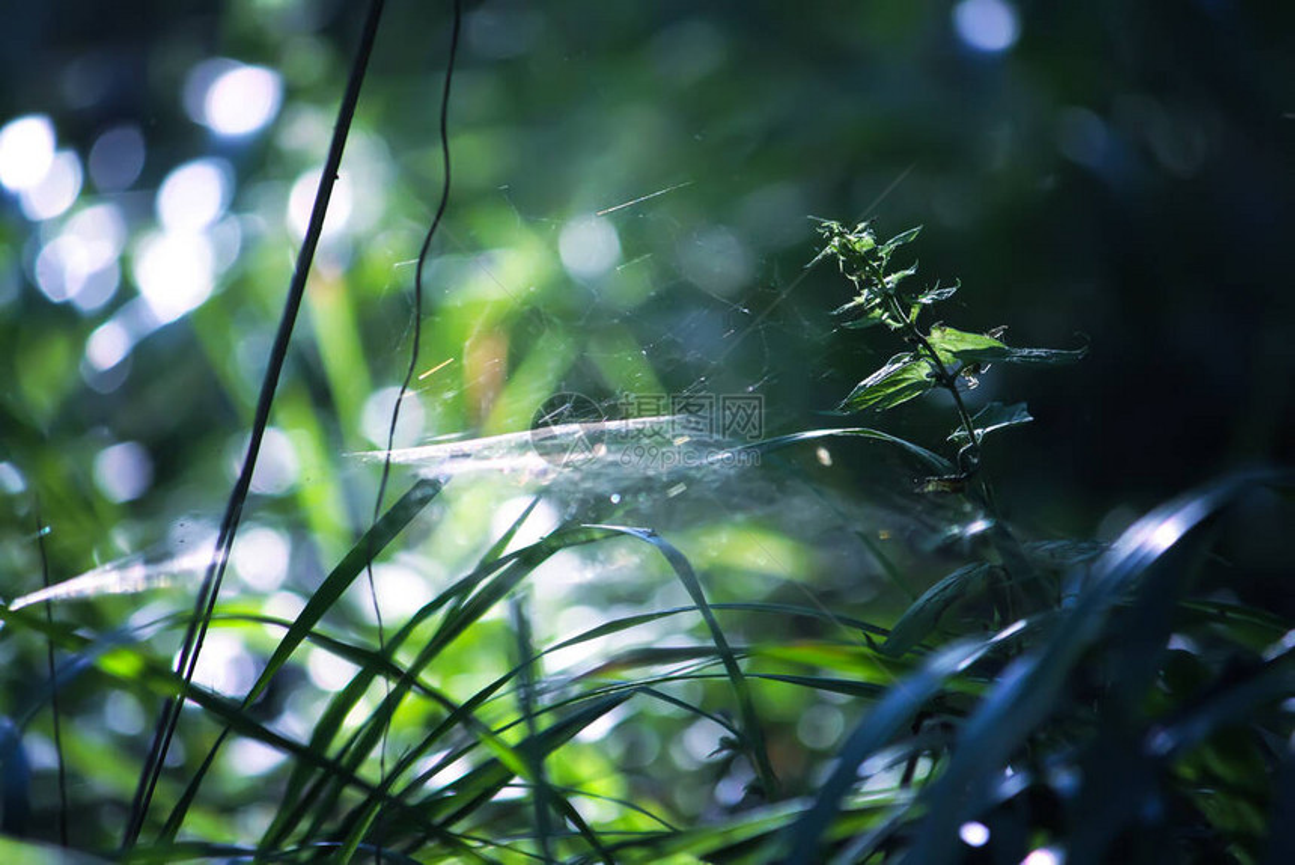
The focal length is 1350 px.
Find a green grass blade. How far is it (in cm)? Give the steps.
Position in the image: (720, 644)
Opposite edges: (648, 529), (774, 797)
Span in pixels = √((774 − 648)² + (797 − 529)²) = 296 px
Real span ≈ 9.8 cm
Distance = focal length × real span / span in pixels = 1350 × 9.8 / 296 = 44.7 cm
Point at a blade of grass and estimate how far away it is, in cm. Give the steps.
Position in the image: (312, 618)
Opposite edges: (161, 838), (423, 479)
Span in pixels = √((423 − 161)² + (838 − 479)²) = 444 px
Real span ≈ 14.7 cm
Distance = focal length × real span / span in pixels = 1350 × 14.7 / 444 = 44.7 cm
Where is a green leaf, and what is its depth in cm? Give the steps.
Position in the image: (994, 350)
Opposite edges: (928, 341), (1083, 356)
Span in pixels = √((1083 − 928)² + (356 − 341)²) = 156 px
Real span ≈ 5.2 cm
Distance = focal length × real span / span in pixels = 1350 × 5.2 / 156 = 45.0 cm
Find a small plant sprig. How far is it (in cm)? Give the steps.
Position in the image: (925, 347)
Opposite edges: (822, 220), (991, 431)
Span in pixels = √((991 − 822)² + (431 − 220)²) = 270 px
Real span ≈ 9.1 cm
Distance = focal length × real span / span in pixels = 1350 × 9.1 / 270 = 45.5 cm
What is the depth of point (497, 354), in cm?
60.4
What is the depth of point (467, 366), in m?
0.594
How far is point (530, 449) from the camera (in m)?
0.595
